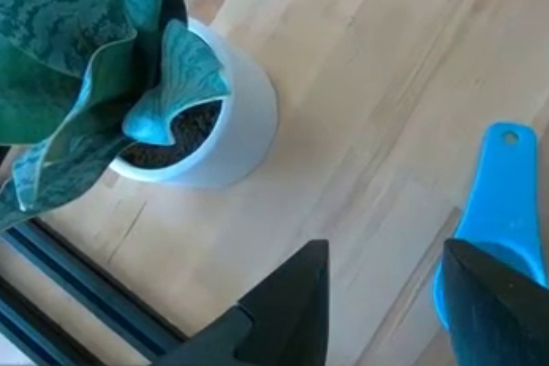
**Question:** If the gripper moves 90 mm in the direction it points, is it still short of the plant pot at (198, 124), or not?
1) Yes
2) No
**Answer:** 1

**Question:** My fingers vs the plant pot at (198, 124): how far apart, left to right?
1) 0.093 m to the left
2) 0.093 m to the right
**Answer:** 1

